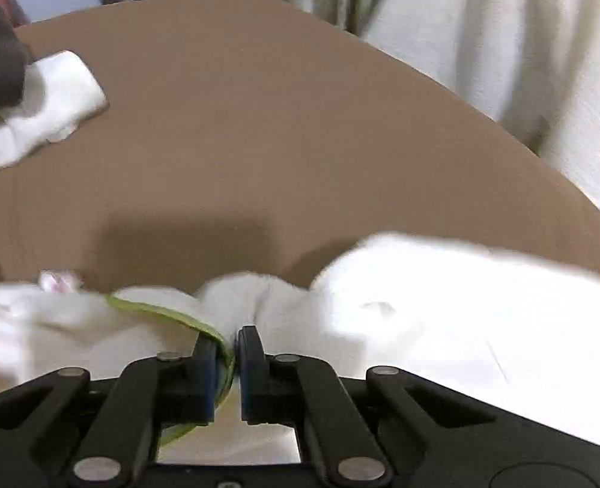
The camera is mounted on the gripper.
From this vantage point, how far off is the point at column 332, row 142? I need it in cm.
Roughly 36.4 centimetres.
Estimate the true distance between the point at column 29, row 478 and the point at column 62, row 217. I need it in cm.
Roughly 25.5 centimetres.
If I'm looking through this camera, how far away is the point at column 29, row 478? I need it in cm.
Roughly 4.8 centimetres.
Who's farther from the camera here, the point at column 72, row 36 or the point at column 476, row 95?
The point at column 476, row 95.
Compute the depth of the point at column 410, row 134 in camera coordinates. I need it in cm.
Roughly 39.1 centimetres.
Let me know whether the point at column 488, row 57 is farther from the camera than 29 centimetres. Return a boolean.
True
